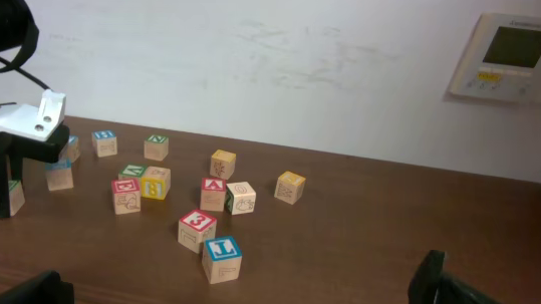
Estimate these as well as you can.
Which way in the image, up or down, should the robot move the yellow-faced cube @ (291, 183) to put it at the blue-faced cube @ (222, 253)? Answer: down
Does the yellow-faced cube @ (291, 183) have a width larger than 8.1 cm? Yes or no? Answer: no
